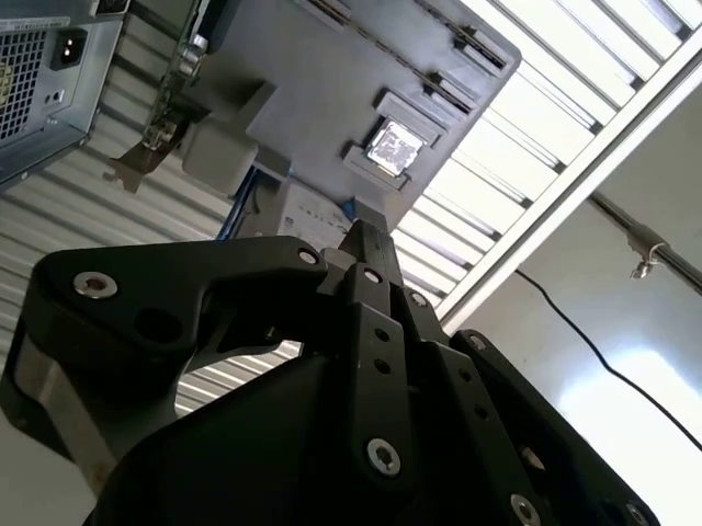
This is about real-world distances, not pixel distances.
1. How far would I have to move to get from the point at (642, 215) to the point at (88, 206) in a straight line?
approx. 1440 millimeters
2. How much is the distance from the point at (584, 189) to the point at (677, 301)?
approx. 1455 millimeters
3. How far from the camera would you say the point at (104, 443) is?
approx. 61 millimeters
